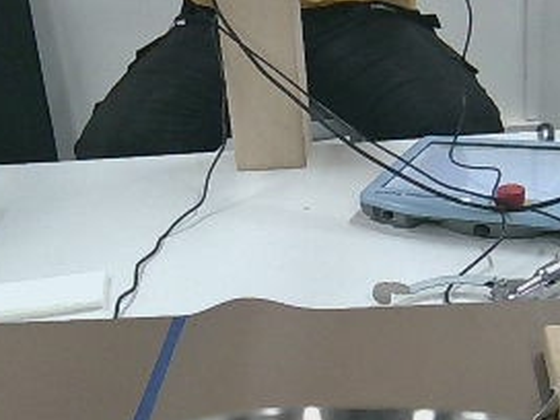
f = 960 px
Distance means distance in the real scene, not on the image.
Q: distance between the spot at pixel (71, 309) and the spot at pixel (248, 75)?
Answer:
0.43 m
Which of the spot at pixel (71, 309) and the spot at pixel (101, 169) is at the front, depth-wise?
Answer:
The spot at pixel (71, 309)
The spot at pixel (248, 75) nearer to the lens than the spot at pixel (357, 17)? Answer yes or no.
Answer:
Yes
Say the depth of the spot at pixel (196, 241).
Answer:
1.06 m
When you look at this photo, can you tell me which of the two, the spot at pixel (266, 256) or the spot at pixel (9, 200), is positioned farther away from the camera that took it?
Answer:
The spot at pixel (9, 200)
